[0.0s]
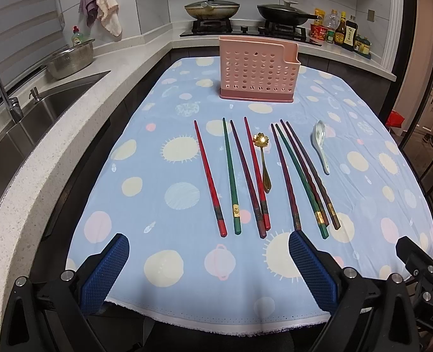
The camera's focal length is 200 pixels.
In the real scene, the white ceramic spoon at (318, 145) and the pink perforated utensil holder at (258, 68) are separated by 20.8 centimeters, point to point.
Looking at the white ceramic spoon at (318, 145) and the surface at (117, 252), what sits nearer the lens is the surface at (117, 252).
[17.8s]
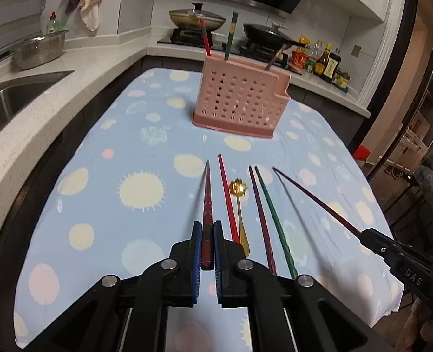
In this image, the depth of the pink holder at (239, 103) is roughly 35.4 centimeters.
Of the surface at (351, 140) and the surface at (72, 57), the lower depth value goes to the surface at (72, 57).
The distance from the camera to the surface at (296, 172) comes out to 36.3 centimeters.
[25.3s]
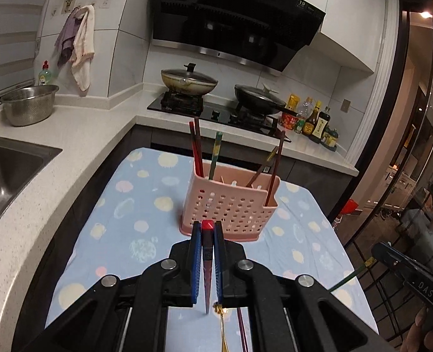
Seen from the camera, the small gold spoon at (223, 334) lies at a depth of 23.2 centimeters.
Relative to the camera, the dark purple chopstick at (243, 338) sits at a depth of 23.1 centimeters.
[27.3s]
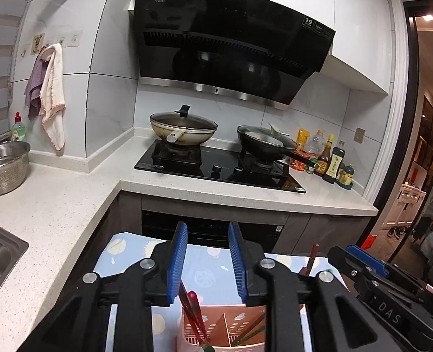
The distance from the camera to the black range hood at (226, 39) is 68.9 centimeters.
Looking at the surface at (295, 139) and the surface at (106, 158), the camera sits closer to the surface at (106, 158).
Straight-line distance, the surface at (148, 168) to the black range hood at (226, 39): 63.8 centimeters.
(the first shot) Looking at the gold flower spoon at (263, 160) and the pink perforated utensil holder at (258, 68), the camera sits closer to the gold flower spoon.
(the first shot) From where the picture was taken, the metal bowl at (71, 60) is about 53.0 centimeters away.
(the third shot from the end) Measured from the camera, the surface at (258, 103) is 35.8 centimeters away.
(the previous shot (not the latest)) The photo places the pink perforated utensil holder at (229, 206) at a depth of 35.4 centimeters.
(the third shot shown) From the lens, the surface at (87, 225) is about 31.9 centimeters away.
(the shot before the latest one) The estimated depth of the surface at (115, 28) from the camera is 52.8 centimeters.
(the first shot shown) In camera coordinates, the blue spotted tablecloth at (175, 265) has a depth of 20.2 centimeters.
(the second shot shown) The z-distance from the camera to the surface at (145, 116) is 36.5 centimeters.
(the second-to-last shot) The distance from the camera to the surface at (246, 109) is 111.0 centimeters.
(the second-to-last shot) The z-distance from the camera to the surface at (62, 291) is 19.4 centimeters.
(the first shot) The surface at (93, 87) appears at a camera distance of 41.1 centimeters.
